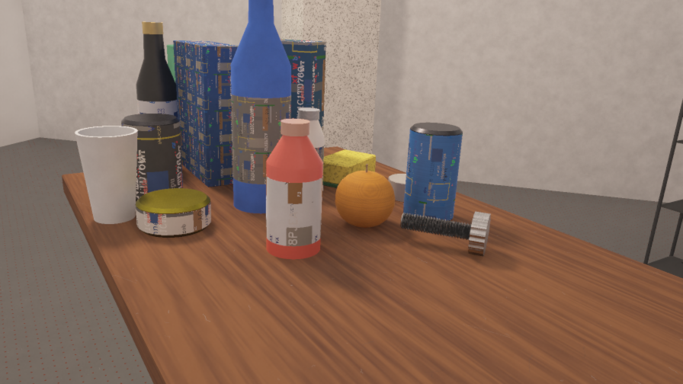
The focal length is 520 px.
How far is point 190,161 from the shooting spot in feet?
2.768

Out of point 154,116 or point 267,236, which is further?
point 154,116

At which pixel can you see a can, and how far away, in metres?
(173, 212), 0.586 metres

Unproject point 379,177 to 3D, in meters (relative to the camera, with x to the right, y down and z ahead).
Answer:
(0.046, -0.017, 0.633)

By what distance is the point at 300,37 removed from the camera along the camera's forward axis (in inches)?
94.23

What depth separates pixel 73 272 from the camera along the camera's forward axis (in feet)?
5.979

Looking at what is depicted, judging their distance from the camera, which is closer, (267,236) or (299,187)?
(299,187)

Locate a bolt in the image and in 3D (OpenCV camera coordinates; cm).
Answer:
[453,229], at (12.5, 4.2, 58.6)

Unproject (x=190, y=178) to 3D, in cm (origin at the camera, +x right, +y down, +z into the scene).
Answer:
(-23.6, -2.1, 82.1)

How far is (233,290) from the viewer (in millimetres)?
487

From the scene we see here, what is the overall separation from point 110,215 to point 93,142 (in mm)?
91

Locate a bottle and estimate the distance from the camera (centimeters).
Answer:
(293, 193), 53.4 centimeters

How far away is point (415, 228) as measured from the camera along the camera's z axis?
60.4 centimetres

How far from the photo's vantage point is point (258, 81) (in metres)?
0.633

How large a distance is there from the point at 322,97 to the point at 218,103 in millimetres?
170

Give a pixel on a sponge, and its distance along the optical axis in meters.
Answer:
(345, 165), 0.788 meters

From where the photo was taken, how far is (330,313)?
45.5cm

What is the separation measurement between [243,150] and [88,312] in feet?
3.926

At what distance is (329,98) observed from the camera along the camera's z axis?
2548 millimetres

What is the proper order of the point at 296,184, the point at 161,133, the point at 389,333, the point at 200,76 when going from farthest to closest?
the point at 200,76, the point at 161,133, the point at 296,184, the point at 389,333

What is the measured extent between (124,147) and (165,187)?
10.9 centimetres
